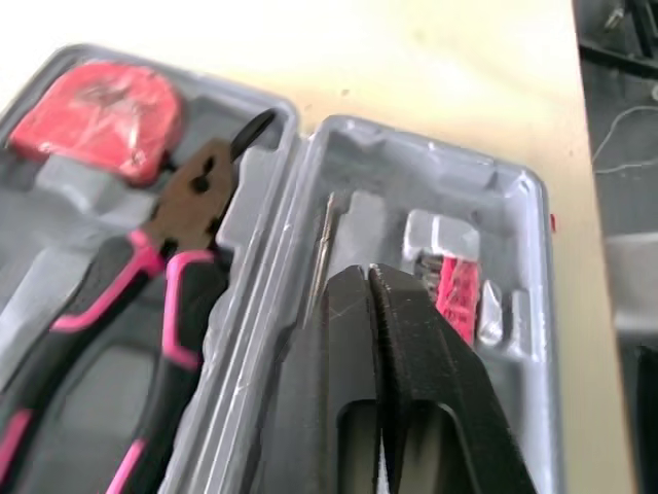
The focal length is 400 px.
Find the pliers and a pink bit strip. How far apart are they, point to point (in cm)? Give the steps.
Pliers: pixel (172, 244), depth ≈ 15.7 cm
Pink bit strip: pixel (145, 259), depth ≈ 14.9 cm
Gap in the image plane ≈ 0.9 cm
Depth gap = 15.7 − 14.9 = 0.8 cm
Straight-line distance = √(gap in the image plane² + depth gap²) = √(0.9² + 0.8²) = 1.2 cm
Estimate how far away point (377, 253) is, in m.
0.17
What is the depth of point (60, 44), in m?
0.20
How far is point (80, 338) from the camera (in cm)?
13.6
